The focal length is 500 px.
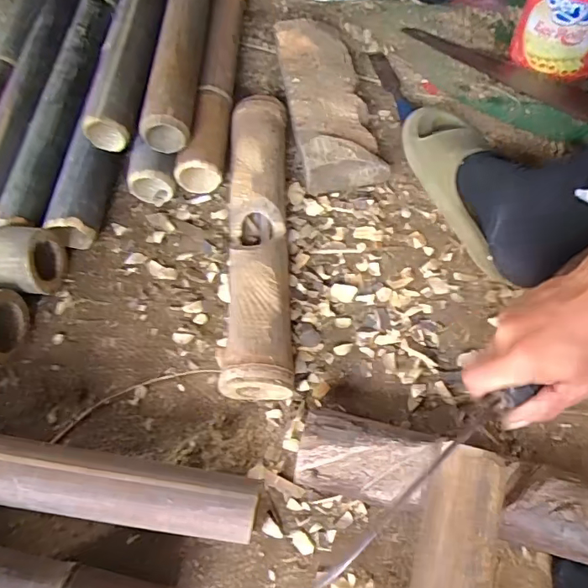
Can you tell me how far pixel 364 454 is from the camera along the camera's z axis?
44.0 centimetres

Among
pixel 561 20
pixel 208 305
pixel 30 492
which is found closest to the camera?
pixel 30 492

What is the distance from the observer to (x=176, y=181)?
2.068ft

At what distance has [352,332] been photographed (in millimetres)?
554

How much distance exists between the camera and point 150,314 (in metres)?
0.58

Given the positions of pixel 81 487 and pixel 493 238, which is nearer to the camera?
pixel 81 487

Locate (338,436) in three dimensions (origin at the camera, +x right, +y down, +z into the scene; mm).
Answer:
(40, 127, 445)

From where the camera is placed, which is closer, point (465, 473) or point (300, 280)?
point (465, 473)

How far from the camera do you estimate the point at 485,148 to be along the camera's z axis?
57.7 cm

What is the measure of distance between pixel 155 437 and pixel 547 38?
716mm

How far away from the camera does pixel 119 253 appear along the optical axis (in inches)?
24.54

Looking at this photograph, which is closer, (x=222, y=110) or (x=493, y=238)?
(x=493, y=238)

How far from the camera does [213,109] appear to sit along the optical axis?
0.65 meters

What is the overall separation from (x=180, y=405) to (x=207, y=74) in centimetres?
43.2

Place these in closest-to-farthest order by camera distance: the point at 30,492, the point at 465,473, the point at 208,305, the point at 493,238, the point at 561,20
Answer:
the point at 465,473 → the point at 30,492 → the point at 493,238 → the point at 208,305 → the point at 561,20

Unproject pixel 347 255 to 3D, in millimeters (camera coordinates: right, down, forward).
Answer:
(65, -46, 605)

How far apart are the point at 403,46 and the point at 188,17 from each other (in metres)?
0.32

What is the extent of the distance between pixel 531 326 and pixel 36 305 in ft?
1.73

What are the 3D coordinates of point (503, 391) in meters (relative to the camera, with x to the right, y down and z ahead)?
(0.159, 0.074, 0.378)

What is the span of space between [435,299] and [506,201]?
0.13 metres

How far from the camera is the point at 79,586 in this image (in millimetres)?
392

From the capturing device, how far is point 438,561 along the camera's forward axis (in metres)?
0.36

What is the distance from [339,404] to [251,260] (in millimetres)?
180
